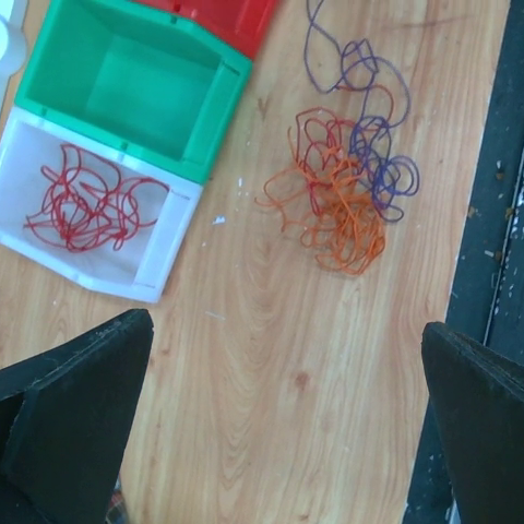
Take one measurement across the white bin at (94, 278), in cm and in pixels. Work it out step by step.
Actual size: about 11.8 cm
Opposite edges: (57, 271), (109, 147)
Size in pixels = sqrt((109 - 57)^2 + (271 - 147)^2) = 134 px
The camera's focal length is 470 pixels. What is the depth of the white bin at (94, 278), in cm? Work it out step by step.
Depth = focal length * actual size / size in pixels = 470 * 11.8 / 134 = 41.4 cm
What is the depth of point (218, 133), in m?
0.430
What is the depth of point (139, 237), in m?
0.474
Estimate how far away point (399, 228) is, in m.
0.424
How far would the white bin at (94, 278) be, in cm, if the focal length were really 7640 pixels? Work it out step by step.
Depth = focal length * actual size / size in pixels = 7640 * 11.8 / 134 = 672.8 cm
